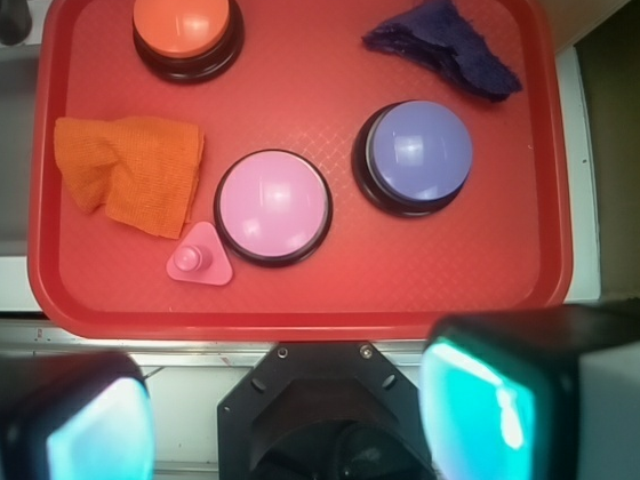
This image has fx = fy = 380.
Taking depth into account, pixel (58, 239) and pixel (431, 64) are 318 millimetres apart.
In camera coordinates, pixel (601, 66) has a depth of 304 millimetres.
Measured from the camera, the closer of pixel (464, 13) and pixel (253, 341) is pixel (253, 341).
